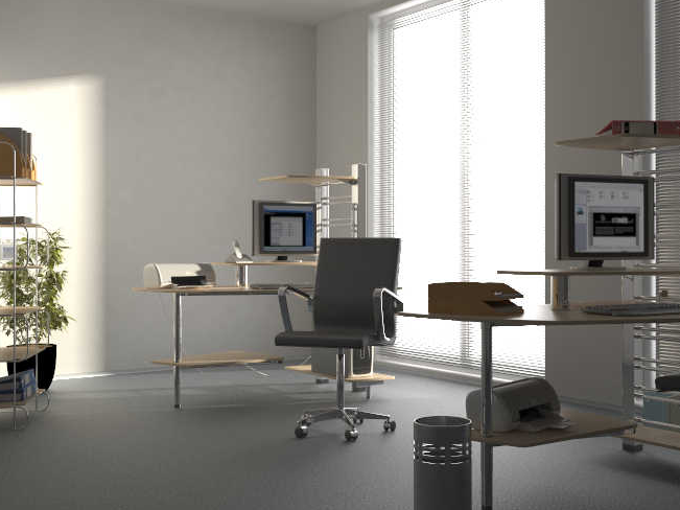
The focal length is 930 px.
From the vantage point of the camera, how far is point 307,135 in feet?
27.3

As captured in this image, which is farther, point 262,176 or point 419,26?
point 262,176

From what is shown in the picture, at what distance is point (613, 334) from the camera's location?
18.3 ft

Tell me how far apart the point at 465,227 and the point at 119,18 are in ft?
10.4

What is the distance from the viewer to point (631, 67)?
546 cm

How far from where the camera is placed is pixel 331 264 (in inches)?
208

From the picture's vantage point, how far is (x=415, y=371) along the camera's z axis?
23.6ft

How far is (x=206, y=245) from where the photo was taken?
25.5ft

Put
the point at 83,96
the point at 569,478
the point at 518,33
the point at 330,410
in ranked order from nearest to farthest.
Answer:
the point at 569,478 < the point at 330,410 < the point at 518,33 < the point at 83,96

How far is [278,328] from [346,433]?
346cm

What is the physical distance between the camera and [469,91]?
273 inches

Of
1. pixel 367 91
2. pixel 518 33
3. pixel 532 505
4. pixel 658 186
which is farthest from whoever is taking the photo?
pixel 367 91

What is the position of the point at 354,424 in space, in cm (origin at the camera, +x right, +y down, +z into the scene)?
(8, 95, 518)

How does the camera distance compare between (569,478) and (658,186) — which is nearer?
(569,478)

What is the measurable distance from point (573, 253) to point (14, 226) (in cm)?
302

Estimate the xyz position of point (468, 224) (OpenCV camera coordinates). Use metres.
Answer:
(0.94, -0.23, 6.77)

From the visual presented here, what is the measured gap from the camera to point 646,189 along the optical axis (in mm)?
4106

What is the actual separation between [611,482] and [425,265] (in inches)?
137

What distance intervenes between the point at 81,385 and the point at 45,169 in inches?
64.4

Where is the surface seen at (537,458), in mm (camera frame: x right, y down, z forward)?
(927, 953, 4323)

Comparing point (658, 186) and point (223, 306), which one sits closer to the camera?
point (658, 186)

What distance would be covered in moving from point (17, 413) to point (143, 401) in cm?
77

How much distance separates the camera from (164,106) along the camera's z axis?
24.8ft
